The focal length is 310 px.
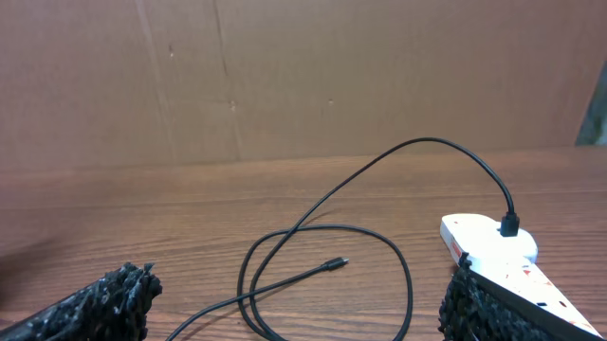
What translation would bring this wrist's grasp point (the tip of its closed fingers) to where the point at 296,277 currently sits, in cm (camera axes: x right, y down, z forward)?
(-0.5, 8.5, 24.5)

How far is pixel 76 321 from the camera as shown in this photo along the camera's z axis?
2.54 inches

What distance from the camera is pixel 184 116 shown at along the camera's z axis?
2.045 feet

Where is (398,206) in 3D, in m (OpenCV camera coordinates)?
(0.145, 0.055, 0.454)

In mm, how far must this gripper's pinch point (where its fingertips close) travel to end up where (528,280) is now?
247

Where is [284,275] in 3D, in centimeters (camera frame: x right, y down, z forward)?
(-1.9, 12.0, 34.8)

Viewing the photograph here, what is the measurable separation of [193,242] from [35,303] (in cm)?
17.4

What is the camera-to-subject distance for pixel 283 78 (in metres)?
0.58

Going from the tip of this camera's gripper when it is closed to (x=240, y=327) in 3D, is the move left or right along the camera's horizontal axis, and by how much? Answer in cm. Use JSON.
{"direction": "left", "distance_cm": 5.7}

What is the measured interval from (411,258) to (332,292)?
0.342 ft

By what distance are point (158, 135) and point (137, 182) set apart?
108 mm

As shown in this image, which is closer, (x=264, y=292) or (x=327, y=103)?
(x=264, y=292)

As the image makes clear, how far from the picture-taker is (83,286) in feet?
1.17

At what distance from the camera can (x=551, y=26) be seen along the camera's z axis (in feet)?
1.71

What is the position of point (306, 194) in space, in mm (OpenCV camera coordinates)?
(10, 42, 504)

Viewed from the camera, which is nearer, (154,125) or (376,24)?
(376,24)

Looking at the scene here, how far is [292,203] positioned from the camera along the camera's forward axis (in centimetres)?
48.6

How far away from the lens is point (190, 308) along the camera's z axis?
316mm

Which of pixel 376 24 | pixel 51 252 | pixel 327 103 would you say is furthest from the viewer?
pixel 327 103

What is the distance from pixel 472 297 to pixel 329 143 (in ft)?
1.83

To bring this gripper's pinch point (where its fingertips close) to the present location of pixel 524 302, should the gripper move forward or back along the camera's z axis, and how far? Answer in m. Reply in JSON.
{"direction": "back", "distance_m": 0.026}

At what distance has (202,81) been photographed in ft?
1.95

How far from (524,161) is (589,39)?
232mm

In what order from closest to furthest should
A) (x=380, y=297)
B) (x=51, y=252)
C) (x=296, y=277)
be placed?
(x=380, y=297)
(x=296, y=277)
(x=51, y=252)

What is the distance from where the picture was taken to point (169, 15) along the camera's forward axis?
548 millimetres

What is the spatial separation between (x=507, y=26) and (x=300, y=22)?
35.8 cm

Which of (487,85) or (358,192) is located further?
(487,85)
